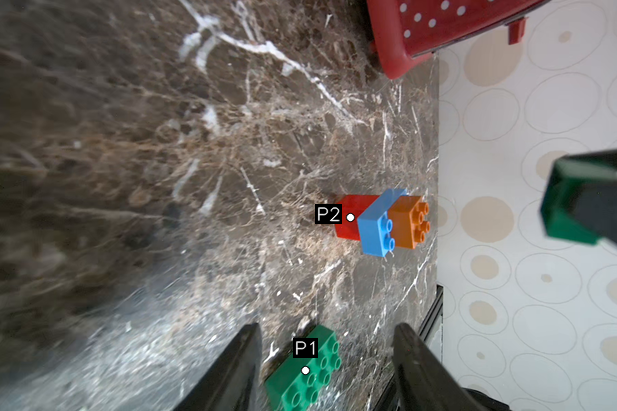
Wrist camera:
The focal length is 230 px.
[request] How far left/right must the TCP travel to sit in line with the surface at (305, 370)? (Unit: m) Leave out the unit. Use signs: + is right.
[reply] -0.015
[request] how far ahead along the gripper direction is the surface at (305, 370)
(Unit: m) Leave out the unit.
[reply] 0.043
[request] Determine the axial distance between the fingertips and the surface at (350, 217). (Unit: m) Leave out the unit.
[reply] 0.124
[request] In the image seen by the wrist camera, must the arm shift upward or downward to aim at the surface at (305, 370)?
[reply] down
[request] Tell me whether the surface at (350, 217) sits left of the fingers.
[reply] no
